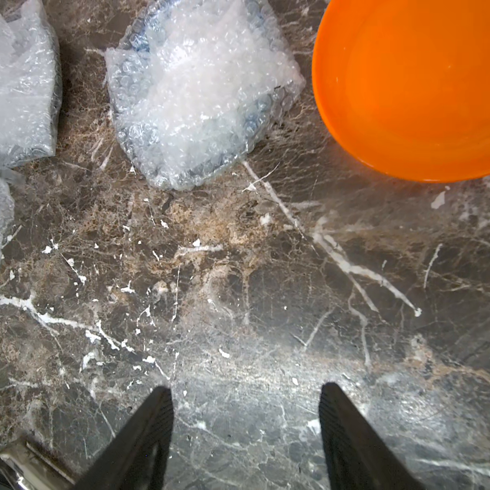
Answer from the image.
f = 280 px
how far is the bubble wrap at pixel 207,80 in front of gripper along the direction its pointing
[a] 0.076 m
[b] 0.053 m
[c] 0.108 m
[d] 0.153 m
d
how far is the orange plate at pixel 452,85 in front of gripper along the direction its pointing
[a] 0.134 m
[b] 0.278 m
a
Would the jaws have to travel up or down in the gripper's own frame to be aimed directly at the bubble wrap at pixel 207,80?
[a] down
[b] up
b
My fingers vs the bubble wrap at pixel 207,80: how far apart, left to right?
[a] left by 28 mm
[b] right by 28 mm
a
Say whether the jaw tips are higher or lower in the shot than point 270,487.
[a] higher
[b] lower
a
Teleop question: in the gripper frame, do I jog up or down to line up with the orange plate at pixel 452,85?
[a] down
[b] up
b
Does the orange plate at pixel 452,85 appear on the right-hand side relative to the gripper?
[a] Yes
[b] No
a
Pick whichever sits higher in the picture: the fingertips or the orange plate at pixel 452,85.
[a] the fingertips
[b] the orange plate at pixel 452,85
b
